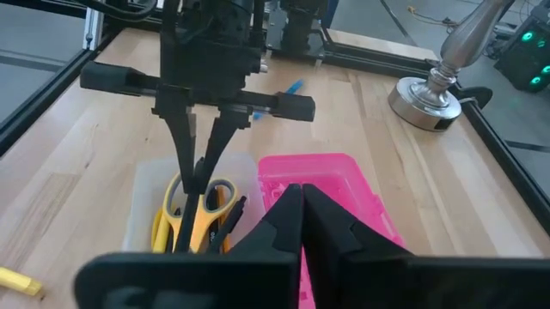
Question: From the camera's view, would pushing the blue pen located at (296, 85) on its left side make it slide toward the yellow-handled scissors located at (207, 215)?
Answer: no

Question: If a bug swapped left and right in a detector, which object would it wrongly call the left one, the yellow-handled scissors located at (207, 215) or the blue pen located at (296, 85)?
Answer: the blue pen

